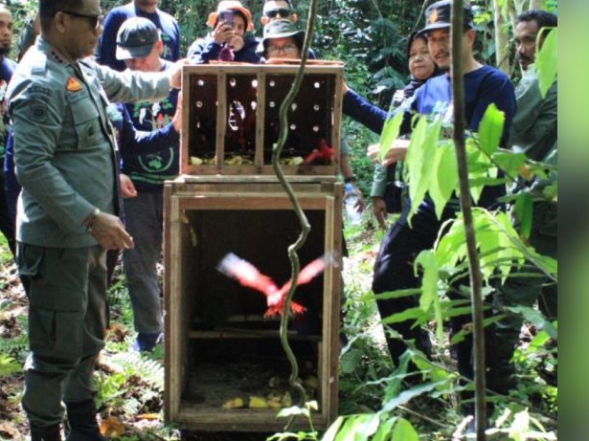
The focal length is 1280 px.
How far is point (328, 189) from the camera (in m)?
4.378
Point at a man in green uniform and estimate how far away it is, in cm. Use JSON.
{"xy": [67, 218], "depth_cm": 405.7}
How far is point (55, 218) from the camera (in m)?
4.074
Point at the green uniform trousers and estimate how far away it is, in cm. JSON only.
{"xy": [62, 325], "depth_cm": 412.9}
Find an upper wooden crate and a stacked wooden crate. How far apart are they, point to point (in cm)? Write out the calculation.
Upper wooden crate: pixel (254, 119), depth ~ 492.7 cm
Stacked wooden crate: pixel (257, 233), depth ~ 517.6 cm
Gap in the image plane ~ 45.1 cm
Depth gap = 517.6 - 492.7 = 24.9 cm
Total distance = sqrt(gap in the image plane**2 + depth gap**2) = sqrt(45.1**2 + 24.9**2) = 51.5 cm
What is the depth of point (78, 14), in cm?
413.3
